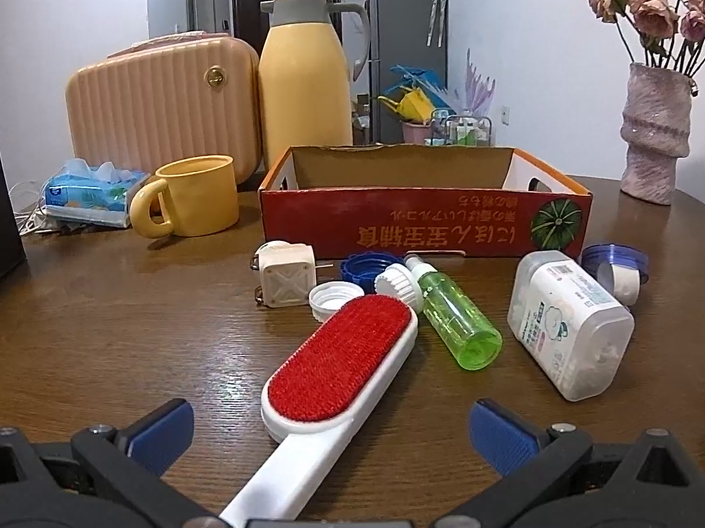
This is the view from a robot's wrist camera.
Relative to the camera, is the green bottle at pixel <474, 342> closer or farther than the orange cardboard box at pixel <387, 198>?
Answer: closer
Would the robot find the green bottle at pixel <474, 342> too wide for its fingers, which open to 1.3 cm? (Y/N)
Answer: Y
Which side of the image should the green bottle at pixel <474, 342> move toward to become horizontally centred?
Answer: left
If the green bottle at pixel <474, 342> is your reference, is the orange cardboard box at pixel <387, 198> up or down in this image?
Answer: up
